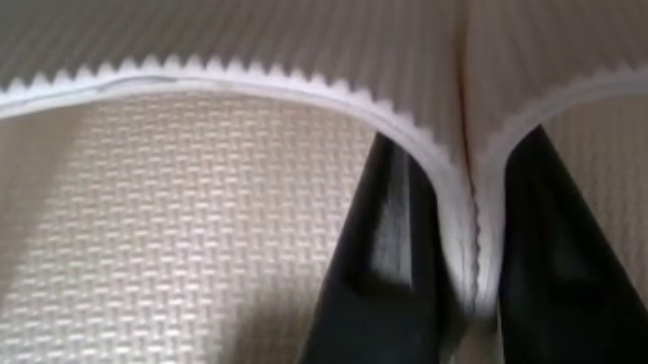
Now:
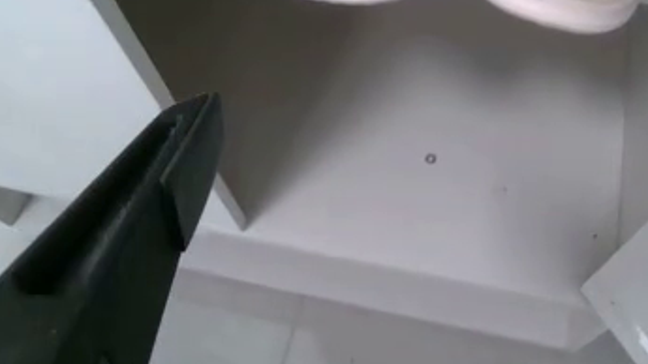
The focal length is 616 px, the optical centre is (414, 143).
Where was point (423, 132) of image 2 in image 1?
out of view
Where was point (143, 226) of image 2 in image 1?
on the gripper
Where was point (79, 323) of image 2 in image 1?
on the gripper
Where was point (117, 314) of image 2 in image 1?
on the gripper
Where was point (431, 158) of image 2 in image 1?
out of view
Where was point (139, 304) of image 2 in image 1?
on the gripper
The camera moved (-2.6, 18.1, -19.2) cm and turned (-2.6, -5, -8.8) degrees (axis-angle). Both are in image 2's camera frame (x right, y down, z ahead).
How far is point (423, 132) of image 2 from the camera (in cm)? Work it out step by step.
Same point in image 1: out of view, so can't triangulate
Depth: about 45.0 cm
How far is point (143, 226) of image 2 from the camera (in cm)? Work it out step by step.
Same point in image 1: it moves with the camera, so can't triangulate
Depth: about 8.9 cm
